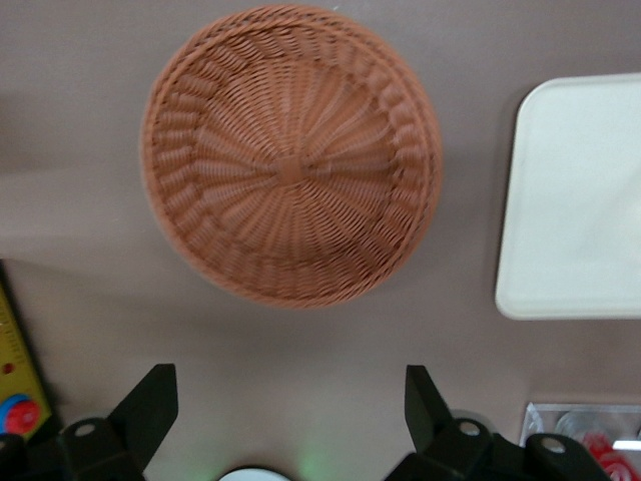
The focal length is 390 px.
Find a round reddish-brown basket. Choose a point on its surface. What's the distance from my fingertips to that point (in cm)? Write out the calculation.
Where the fingertips would meet: at (294, 370), depth ≈ 16.3 cm
Round reddish-brown basket: at (292, 139), depth ≈ 40.2 cm
Ahead = object depth - fingertip depth = 40.2 - 16.3 = 23.9 cm
Right of the fingertips ≈ -1.9 cm
Down from the fingertips ≈ -16.2 cm
Distance = √(ahead² + right² + down²) = √(23.9² + (-1.9)² + (-16.2)²) = 28.9 cm
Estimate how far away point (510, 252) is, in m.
0.444
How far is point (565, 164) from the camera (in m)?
0.403
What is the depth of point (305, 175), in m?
0.415
